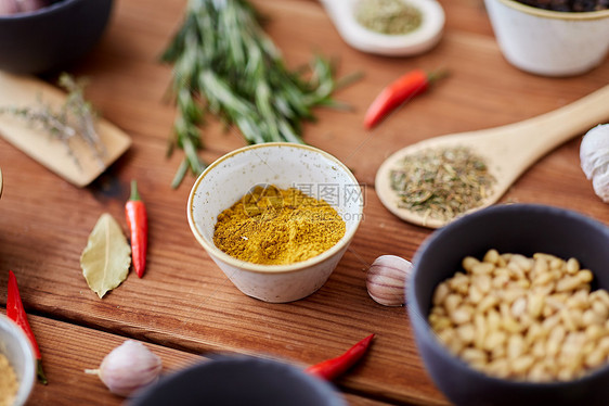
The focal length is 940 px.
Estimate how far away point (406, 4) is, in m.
0.63
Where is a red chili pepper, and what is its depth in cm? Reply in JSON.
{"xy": [22, 321], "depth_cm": 45.8}
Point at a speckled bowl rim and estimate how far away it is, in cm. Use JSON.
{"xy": [258, 266], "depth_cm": 42.8}
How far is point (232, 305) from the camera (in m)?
0.47
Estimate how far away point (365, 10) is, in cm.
62.7
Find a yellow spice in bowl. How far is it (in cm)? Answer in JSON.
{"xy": [277, 227], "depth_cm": 46.6}
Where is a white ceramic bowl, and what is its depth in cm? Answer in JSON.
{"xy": [283, 177], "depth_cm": 49.1}
